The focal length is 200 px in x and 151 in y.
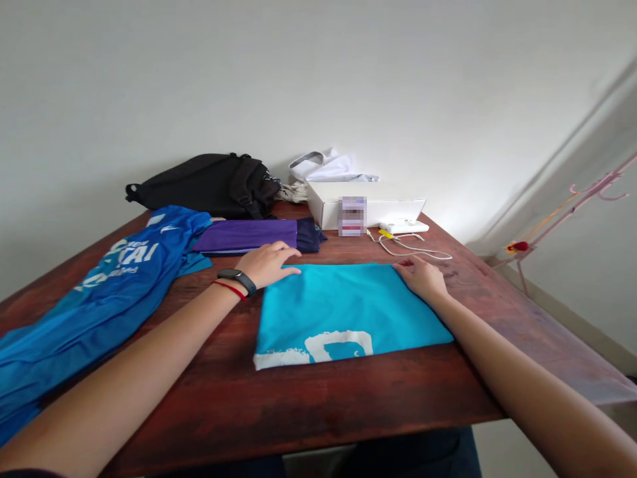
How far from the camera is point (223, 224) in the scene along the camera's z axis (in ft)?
1.94

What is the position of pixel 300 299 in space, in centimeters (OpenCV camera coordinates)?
(-3.4, 15.2, 39.6)

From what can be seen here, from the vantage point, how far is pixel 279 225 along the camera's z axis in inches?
23.40

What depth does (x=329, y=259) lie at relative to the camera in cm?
51.4

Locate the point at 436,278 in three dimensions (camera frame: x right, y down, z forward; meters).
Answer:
(0.236, 0.103, 0.395)

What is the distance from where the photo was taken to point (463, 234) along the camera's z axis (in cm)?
137.8

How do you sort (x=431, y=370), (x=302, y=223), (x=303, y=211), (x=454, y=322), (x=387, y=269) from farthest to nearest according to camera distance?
(x=303, y=211), (x=302, y=223), (x=387, y=269), (x=454, y=322), (x=431, y=370)

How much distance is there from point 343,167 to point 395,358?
2.761ft

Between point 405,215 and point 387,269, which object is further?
point 405,215

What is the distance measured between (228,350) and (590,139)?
170.8cm

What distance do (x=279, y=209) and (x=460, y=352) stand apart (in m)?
0.73

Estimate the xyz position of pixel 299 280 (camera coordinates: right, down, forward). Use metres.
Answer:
(-0.038, 0.113, 0.429)

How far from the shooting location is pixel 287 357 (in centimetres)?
30.1

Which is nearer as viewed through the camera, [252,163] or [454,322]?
[454,322]

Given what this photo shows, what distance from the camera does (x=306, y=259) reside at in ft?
1.68

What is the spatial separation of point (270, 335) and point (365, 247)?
35.7cm

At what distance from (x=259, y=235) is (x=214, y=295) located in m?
0.27

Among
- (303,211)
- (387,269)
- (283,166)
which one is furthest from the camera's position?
(283,166)

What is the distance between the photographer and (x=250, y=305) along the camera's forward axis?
39.7 centimetres

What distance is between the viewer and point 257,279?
0.34 metres

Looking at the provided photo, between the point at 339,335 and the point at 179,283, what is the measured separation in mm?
354

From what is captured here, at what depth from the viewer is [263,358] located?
0.30m

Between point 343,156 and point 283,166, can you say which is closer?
point 343,156
